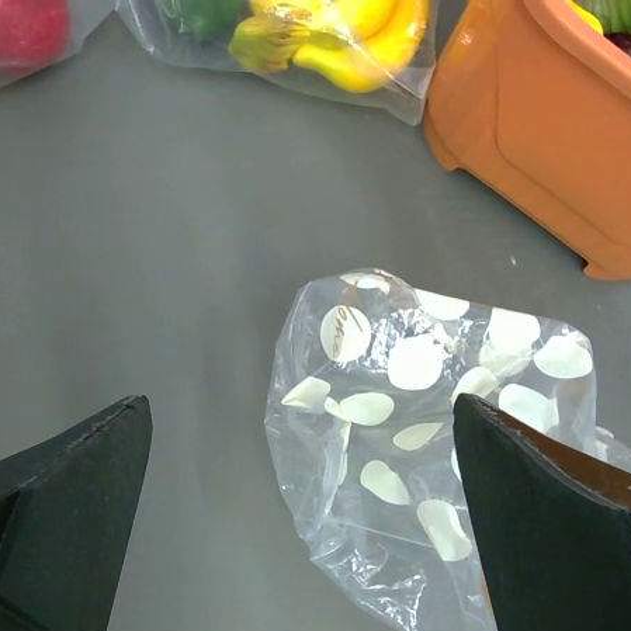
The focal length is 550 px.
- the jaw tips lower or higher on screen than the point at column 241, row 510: higher
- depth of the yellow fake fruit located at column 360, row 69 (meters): 0.373
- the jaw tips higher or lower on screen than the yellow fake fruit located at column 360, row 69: lower
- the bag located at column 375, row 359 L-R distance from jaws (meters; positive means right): 0.037
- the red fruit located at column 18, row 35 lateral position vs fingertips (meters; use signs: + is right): -0.175
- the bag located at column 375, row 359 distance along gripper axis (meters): 0.084
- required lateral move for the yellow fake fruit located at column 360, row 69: right
